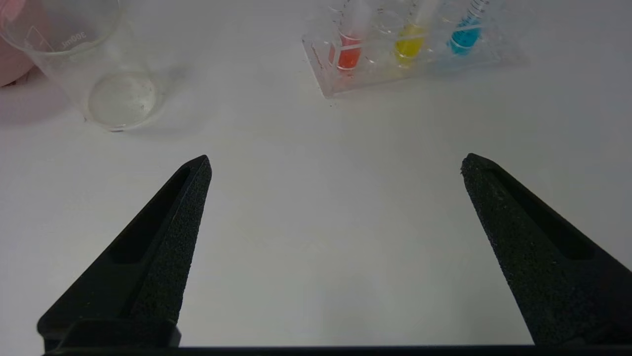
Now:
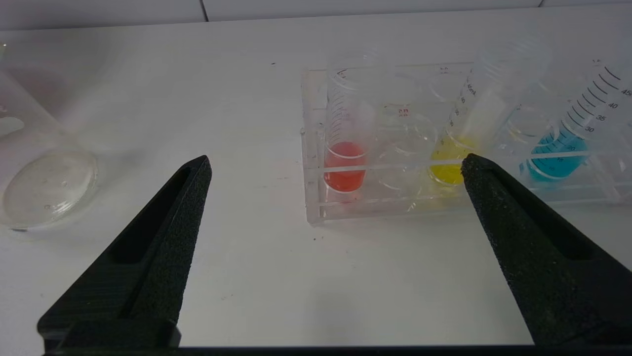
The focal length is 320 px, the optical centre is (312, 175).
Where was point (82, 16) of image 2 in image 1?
out of view
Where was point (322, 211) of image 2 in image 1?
[332, 86]
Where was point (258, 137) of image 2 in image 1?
[270, 46]
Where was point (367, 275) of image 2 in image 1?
[368, 121]
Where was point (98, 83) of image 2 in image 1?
[117, 16]
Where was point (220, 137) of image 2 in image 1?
[242, 49]
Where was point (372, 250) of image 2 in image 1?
[367, 107]
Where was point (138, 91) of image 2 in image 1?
[157, 19]
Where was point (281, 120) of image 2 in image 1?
[283, 32]
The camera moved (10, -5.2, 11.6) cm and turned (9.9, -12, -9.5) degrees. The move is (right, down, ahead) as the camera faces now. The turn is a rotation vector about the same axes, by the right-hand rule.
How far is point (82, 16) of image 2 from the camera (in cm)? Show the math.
In image 1: out of view, so can't triangulate
Depth ≈ 35.3 cm
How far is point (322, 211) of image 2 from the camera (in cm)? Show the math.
In image 1: (332, 86)
Lens distortion: small
Without the rotation = (332, 86) rotated by (-9.9, 12, 9.5) degrees = (410, 151)
Shift in x = 410 - 322 = 88 px
Pixels from centre = 410 - 312 = 98 px
Depth = (focal length × move right - pixels from centre × move ahead) / shift = (320 × 10 - 98 × 11.6) / 88 = (3200 - 1136.8) / 88 = 2063.2 / 88 = 23.4 cm
